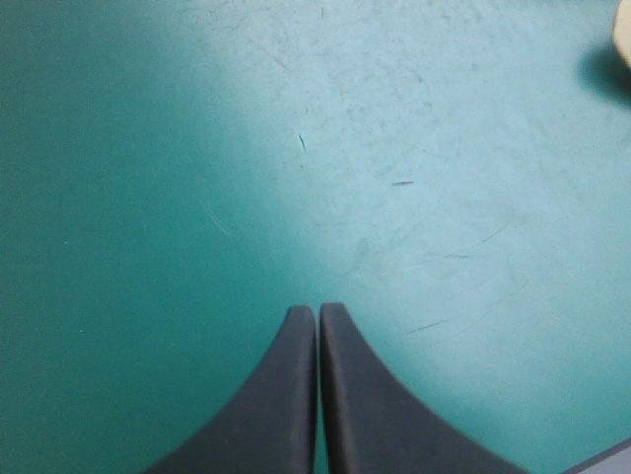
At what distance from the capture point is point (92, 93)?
0.804 ft

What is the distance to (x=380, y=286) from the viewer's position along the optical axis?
202 mm

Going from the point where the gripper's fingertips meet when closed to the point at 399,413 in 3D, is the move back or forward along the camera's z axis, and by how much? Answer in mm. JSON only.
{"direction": "back", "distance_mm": 48}

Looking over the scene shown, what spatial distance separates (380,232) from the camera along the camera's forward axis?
207 millimetres

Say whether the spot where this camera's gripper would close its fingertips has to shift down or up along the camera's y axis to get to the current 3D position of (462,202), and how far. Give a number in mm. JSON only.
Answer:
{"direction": "up", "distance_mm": 36}

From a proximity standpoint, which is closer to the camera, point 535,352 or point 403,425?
point 403,425

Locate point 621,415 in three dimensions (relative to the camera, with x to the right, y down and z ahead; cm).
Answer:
(11.2, 7.3, 17.8)

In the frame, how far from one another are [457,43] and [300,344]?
0.18 meters

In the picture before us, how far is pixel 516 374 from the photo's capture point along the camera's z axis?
186mm

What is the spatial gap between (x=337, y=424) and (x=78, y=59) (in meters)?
0.24

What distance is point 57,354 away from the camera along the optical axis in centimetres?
21.3

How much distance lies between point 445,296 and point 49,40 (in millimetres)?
234

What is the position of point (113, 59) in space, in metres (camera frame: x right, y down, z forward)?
(-0.100, -0.077, 0.248)

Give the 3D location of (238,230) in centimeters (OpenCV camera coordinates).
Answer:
(-3.3, 0.8, 21.6)

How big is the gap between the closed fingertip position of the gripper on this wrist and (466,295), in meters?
0.10

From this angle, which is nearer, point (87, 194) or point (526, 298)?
point (526, 298)

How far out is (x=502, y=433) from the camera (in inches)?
7.17

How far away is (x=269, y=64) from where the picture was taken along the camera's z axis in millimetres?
236

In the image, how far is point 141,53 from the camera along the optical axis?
247mm

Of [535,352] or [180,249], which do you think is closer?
[535,352]

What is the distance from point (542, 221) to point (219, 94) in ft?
0.51

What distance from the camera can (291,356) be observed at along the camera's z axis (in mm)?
91

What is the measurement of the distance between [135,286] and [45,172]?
76 millimetres

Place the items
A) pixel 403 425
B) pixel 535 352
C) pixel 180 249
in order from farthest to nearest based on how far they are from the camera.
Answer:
1. pixel 180 249
2. pixel 535 352
3. pixel 403 425

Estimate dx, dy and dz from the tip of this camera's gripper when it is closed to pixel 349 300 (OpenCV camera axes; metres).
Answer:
(0.014, 0.005, 0.082)

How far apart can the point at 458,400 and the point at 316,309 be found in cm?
6.4

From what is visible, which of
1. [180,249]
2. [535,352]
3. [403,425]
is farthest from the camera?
[180,249]
